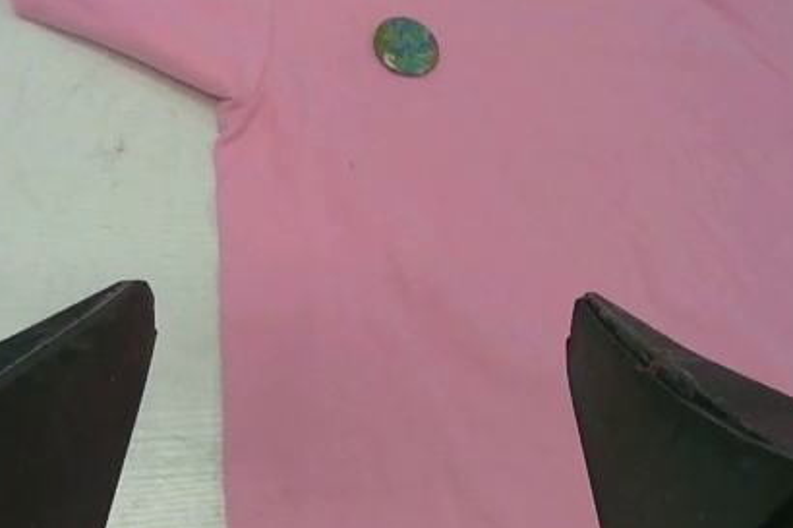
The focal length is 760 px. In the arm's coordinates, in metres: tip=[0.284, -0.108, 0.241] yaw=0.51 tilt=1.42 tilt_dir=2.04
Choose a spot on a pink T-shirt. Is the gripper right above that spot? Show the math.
Pink T-shirt: pixel (660, 124)
Going straight down, the gripper lands at: (238, 505)
Offset right in the image ≈ 0.254 m
Offset up in the image ≈ 0.257 m
Image right, in the arm's axes = (cos(yaw), sin(yaw)) = (cos(0.51), sin(0.51)) = (0.873, 0.488)
Image up, in the arm's axes = (-sin(yaw), cos(yaw)) = (-0.488, 0.873)
Move = offset right × image right + offset up × image up = 0.254 × (0.873, 0.488) + 0.257 × (-0.488, 0.873) = (0.096, 0.348) m
Goal = tip + move = (0.284, -0.108) + (0.096, 0.348) = (0.380, 0.240) m
Distance to move = √(0.096² + 0.348²) = 0.361 m
Lined up (within 0.02 m)? 0.361 ≥ 0.02, so no
